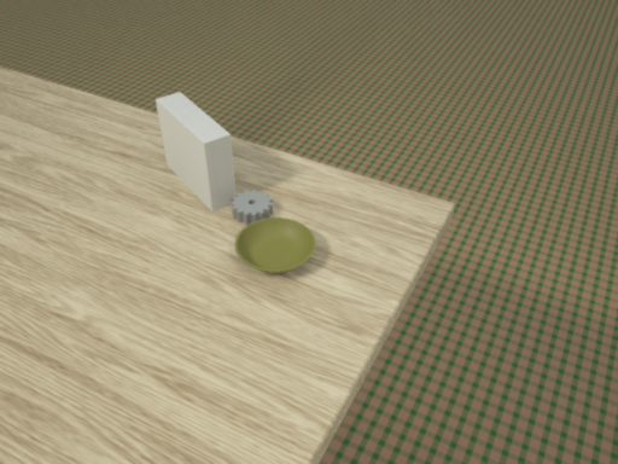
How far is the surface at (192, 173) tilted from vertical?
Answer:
roughly 0°
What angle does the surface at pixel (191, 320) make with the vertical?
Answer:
roughly 90°
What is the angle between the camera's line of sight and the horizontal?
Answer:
roughly 40°
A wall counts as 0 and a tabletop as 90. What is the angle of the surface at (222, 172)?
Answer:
roughly 0°
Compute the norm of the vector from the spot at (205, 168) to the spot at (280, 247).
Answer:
roughly 13.4 cm
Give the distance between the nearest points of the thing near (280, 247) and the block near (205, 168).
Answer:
roughly 7.0 cm
